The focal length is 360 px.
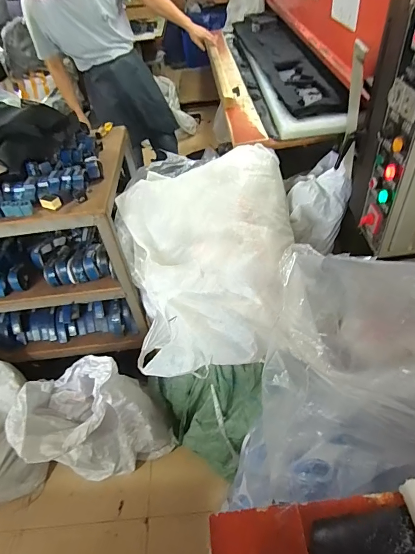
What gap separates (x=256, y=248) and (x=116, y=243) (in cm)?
42.8

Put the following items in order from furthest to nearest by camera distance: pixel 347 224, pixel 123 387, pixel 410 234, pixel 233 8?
1. pixel 233 8
2. pixel 347 224
3. pixel 123 387
4. pixel 410 234

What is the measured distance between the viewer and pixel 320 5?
1.345 meters

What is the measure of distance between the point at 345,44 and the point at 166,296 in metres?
0.959

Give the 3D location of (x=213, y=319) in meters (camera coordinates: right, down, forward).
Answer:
(0.017, 0.120, 0.969)

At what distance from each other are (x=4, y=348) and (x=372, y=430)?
4.626 ft

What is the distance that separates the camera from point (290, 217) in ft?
3.824

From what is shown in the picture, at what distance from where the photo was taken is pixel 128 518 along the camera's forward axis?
1.300m

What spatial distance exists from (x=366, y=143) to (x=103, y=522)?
5.150ft

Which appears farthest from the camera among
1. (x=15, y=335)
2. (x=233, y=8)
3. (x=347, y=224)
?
(x=233, y=8)

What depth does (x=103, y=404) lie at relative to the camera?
1.133m

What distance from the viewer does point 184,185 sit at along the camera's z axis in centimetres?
108.8

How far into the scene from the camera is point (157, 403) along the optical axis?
1354mm

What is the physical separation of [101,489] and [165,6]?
2066mm

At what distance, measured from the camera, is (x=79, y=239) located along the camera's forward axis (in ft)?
4.528

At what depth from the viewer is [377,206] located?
89.4cm

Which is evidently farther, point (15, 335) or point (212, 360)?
point (15, 335)

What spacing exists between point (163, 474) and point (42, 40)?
194.4cm

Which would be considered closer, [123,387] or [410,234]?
[410,234]

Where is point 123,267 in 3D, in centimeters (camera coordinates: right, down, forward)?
(-26.6, -2.7, 114.8)

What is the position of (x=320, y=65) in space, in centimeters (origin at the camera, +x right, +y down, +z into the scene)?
(40.5, -74.1, 134.6)

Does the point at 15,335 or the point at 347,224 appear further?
the point at 15,335

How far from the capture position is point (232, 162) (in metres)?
1.114
